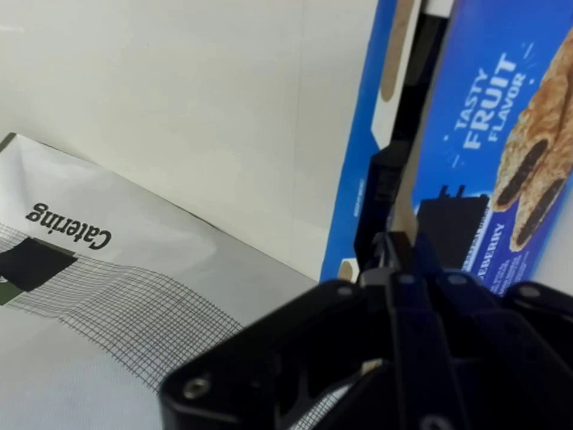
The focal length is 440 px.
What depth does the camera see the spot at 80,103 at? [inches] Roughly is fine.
That's 19 in.

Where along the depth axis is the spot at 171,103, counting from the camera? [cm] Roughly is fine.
The depth is 41 cm.

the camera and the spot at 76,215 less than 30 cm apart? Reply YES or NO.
NO.

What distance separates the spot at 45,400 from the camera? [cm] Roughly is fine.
Roughly 28 cm from the viewpoint.

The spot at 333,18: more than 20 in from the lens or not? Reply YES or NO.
NO.

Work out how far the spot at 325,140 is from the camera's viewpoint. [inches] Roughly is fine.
Estimated at 13 in.

